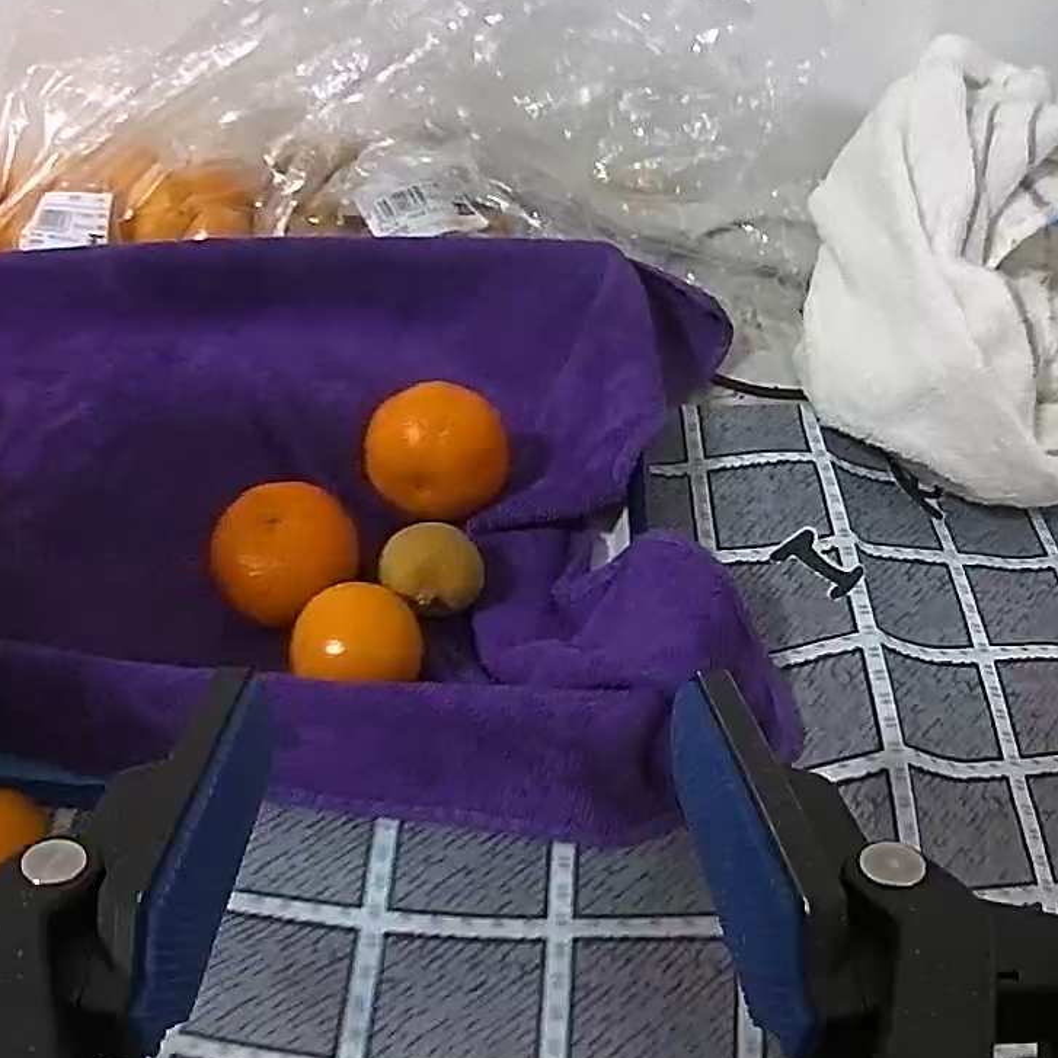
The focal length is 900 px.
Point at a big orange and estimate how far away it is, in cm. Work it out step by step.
Position in the image: (352, 629)
Edges: (293, 629), (421, 632)
Span in the image = sqrt((421 - 293)^2 + (632 - 629)^2) = 128 px
Real span: about 3.2 cm
Distance from the camera = focal length * real span / span in the image = 900 * 3.2 / 128 = 22.5 cm
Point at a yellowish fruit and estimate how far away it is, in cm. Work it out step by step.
Position in the image: (434, 563)
Edges: (393, 536), (477, 599)
Span in the image = sqrt((477 - 393)^2 + (599 - 536)^2) = 105 px
Real span: about 2.8 cm
Distance from the camera = focal length * real span / span in the image = 900 * 2.8 / 105 = 24.0 cm
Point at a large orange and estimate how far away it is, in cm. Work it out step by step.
Position in the image: (280, 545)
Edges: (222, 591), (339, 503)
Span in the image = sqrt((339 - 222)^2 + (591 - 503)^2) = 146 px
Real span: about 4.1 cm
Distance from the camera = focal length * real span / span in the image = 900 * 4.1 / 146 = 25.3 cm
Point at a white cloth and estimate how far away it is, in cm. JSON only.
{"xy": [959, 320], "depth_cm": 24.7}
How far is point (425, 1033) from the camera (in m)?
0.164
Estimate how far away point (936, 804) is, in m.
0.190
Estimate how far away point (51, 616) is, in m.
0.249
